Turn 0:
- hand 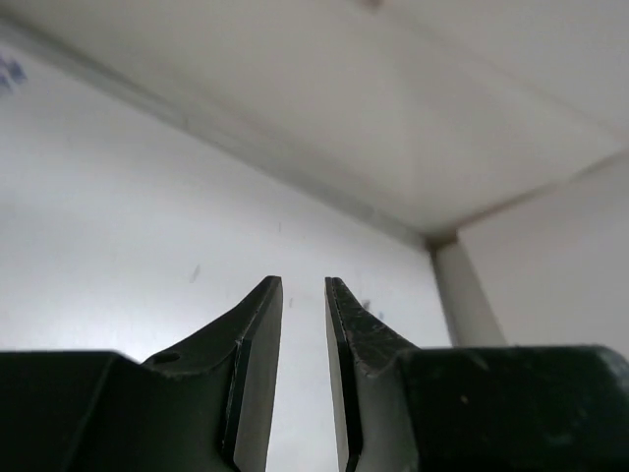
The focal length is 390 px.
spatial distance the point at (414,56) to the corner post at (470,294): 21.2 inches
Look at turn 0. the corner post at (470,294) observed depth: 32.4 inches
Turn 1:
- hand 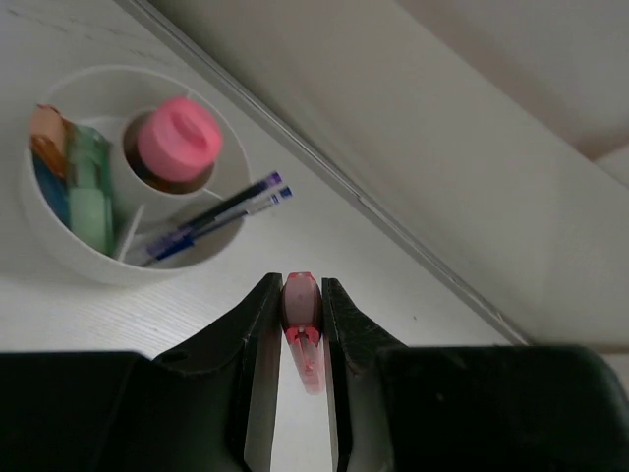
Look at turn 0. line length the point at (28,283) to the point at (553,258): 31.3 inches
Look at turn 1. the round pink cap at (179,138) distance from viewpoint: 8.5 inches
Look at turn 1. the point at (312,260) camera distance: 18.2 inches
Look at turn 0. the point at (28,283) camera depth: 12.3 inches
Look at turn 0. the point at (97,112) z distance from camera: 16.9 inches
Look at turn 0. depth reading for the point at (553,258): 28.3 inches
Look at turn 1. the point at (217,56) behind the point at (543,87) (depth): 3.7 inches
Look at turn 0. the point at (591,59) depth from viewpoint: 18.9 inches
